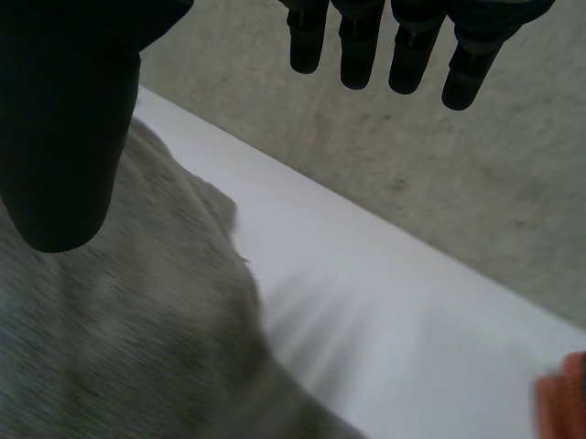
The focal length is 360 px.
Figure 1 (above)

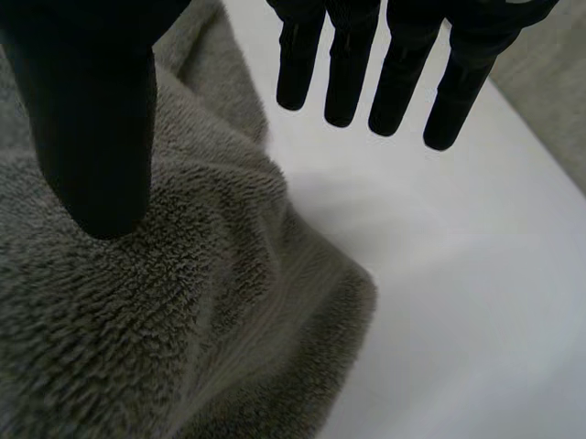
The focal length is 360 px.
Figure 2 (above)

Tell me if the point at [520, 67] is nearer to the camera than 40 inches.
yes
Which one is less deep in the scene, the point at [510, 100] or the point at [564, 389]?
the point at [564, 389]
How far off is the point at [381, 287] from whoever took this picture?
approximately 10 inches
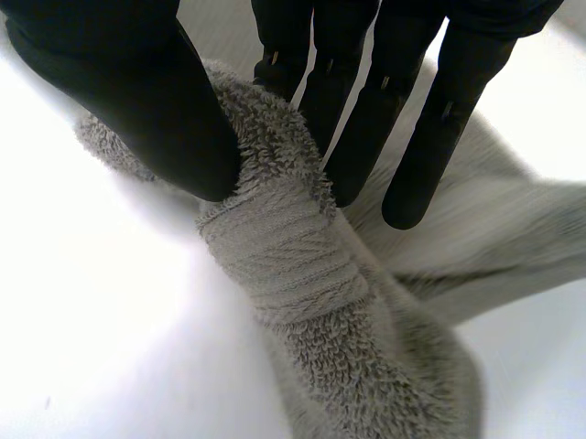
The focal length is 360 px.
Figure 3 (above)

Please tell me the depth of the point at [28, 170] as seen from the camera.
approximately 7 inches
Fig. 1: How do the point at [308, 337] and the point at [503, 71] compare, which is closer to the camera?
the point at [308, 337]
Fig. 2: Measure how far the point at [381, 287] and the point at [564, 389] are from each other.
approximately 7 inches
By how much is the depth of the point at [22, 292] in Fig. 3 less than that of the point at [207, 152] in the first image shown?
18 inches
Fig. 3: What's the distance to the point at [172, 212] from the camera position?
approximately 7 inches
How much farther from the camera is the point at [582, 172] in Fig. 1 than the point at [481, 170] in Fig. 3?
11 inches
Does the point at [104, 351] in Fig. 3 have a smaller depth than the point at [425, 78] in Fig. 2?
yes
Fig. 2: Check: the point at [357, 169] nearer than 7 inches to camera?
no
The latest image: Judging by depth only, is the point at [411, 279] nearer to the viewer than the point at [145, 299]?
no
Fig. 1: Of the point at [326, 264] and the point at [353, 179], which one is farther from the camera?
the point at [353, 179]
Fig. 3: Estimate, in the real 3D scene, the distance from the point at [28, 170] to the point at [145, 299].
approximately 4 inches
